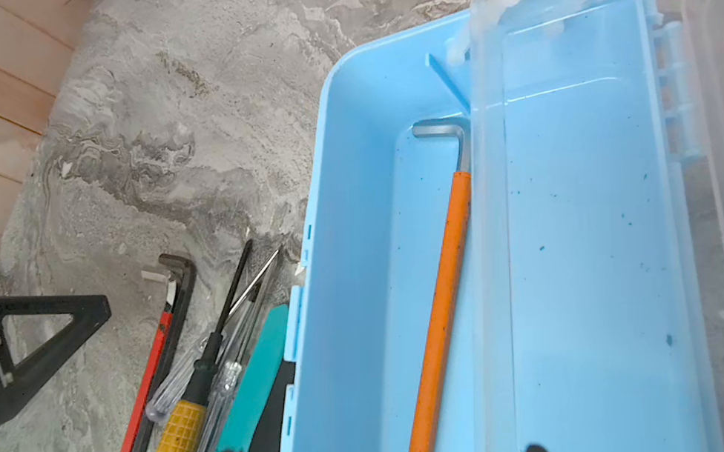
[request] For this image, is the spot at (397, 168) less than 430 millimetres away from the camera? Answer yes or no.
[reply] yes
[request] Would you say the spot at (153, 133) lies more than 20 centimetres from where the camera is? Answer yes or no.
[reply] yes
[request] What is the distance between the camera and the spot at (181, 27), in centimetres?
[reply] around 51.5 centimetres
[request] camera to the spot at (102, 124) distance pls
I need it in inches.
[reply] around 21.7 inches
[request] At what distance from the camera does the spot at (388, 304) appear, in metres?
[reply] around 0.280 metres
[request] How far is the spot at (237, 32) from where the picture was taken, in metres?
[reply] around 0.455 metres
